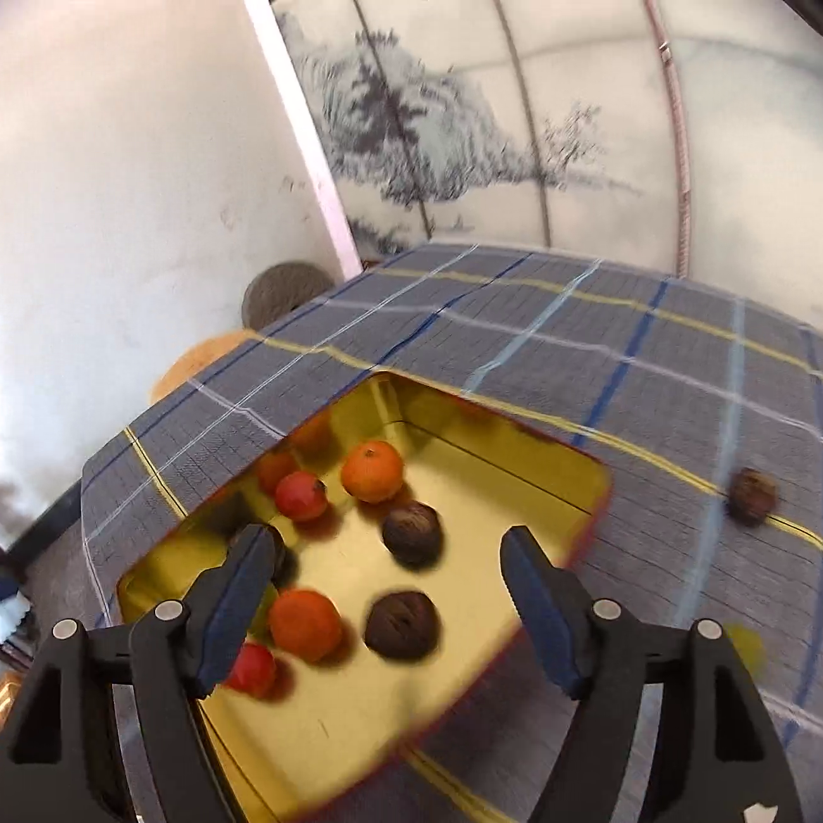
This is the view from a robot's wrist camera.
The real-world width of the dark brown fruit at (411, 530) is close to 0.032 m.
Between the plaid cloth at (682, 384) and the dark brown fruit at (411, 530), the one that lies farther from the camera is the plaid cloth.
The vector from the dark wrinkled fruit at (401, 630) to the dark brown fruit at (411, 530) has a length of 0.057 m.
